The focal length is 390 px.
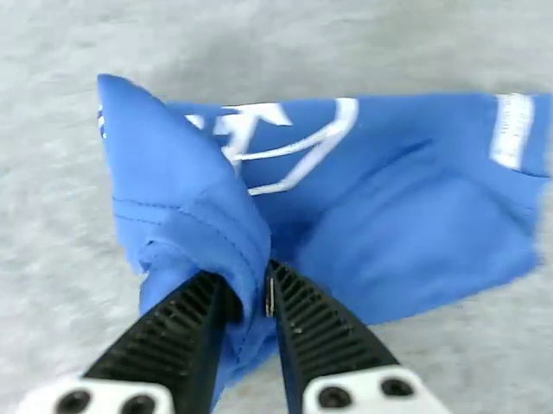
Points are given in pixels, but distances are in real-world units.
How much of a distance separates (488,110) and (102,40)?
0.200 m

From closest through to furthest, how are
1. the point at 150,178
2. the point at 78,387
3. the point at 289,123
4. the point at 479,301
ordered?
the point at 78,387 → the point at 150,178 → the point at 289,123 → the point at 479,301

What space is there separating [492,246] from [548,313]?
89mm

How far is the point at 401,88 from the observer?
0.717 ft

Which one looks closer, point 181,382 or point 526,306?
point 181,382

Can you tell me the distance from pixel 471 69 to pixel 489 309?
14.3 cm

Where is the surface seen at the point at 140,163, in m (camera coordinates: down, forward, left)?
(-0.014, 0.138, 0.044)

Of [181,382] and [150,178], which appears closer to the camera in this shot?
[181,382]

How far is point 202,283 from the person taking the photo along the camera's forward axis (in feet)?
0.378

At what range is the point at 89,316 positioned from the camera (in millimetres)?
217

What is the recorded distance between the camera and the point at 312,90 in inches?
8.44

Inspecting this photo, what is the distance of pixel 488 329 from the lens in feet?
0.792

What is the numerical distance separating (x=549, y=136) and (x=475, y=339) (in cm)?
12.5

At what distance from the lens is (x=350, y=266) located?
195mm

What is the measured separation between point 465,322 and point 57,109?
0.858 feet

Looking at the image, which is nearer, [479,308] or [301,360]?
[301,360]

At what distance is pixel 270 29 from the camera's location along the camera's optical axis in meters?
0.209

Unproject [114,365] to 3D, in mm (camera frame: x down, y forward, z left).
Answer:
(34, 82, 32)

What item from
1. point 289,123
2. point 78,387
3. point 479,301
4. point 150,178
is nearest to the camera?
point 78,387

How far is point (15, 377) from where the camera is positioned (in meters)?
0.217

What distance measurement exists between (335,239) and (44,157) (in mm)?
157

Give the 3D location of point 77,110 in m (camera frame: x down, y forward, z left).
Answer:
(-0.048, 0.205, 0.098)

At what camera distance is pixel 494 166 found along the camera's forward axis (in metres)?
0.202
